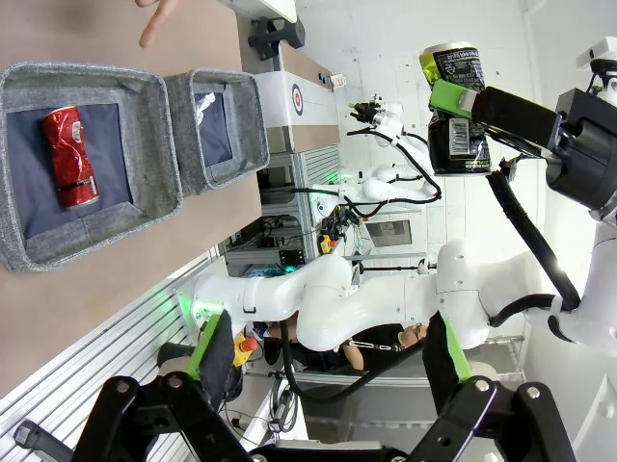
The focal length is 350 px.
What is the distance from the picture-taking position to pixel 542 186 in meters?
2.849

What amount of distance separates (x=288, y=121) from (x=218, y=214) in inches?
41.46

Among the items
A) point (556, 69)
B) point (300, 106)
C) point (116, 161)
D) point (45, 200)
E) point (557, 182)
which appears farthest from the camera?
point (556, 69)

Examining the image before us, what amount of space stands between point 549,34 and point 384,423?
3687 millimetres

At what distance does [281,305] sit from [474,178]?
9.236 ft

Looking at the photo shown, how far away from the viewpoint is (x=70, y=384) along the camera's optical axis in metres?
0.482

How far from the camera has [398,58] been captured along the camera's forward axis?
289.9cm

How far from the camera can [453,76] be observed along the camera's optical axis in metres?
0.240

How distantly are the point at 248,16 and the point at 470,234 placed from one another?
2.895 m

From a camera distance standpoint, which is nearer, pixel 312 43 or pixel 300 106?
pixel 300 106

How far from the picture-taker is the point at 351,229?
8.098 feet

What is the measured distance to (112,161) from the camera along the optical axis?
460 mm

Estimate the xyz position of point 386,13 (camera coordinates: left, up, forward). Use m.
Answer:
(-0.697, 2.081, 2.786)

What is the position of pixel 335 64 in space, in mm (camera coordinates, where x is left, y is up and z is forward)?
(-230, 1639, 3076)

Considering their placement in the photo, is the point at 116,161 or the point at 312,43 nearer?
the point at 116,161

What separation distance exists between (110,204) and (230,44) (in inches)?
22.62

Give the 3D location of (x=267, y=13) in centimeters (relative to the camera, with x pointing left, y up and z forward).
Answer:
(38.8, 193.7, 262.5)

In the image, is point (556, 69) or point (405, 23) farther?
point (405, 23)

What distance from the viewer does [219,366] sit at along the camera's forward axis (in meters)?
0.120

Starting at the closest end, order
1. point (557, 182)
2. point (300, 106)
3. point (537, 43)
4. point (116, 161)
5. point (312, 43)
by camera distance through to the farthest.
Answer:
point (557, 182)
point (116, 161)
point (300, 106)
point (537, 43)
point (312, 43)

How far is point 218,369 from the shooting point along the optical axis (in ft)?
0.387

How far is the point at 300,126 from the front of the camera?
1.805 m

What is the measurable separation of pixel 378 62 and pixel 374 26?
364 mm
